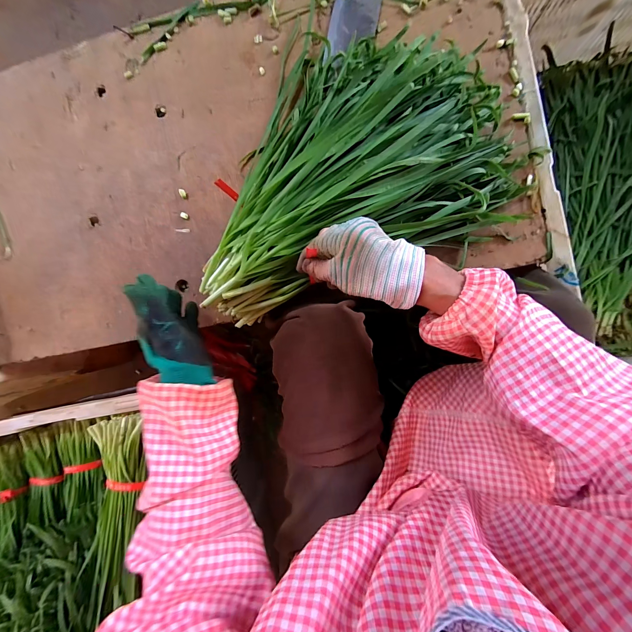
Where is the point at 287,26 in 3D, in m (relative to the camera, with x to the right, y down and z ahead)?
(-0.044, -0.447, 0.427)

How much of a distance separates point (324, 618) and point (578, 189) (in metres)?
0.720

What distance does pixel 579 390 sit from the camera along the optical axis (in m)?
0.245

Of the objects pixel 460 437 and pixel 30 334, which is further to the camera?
pixel 30 334

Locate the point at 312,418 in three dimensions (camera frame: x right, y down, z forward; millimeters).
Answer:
(-4, 122, 330)

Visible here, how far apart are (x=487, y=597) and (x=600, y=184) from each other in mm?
668

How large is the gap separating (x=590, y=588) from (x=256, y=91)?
63.3cm

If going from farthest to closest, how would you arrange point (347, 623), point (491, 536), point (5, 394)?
point (5, 394) → point (491, 536) → point (347, 623)

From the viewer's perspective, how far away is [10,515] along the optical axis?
494mm

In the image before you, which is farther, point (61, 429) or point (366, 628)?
point (61, 429)

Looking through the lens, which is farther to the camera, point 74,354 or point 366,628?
point 74,354

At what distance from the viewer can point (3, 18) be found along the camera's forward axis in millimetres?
901

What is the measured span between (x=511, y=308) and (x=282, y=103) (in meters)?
0.426

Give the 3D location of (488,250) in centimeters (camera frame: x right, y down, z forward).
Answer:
(25.1, -9.5, 40.3)

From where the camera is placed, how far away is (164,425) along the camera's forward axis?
278 mm

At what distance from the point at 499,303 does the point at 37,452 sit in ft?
2.503

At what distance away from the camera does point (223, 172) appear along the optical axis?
432 mm

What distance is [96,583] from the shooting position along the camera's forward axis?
1.329 ft

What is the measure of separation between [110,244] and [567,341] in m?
0.616

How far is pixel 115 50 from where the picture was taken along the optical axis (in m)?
0.462

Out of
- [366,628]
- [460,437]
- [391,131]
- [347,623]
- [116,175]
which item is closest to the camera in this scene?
[366,628]

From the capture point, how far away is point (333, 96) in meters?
0.375

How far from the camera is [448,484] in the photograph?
36.4cm
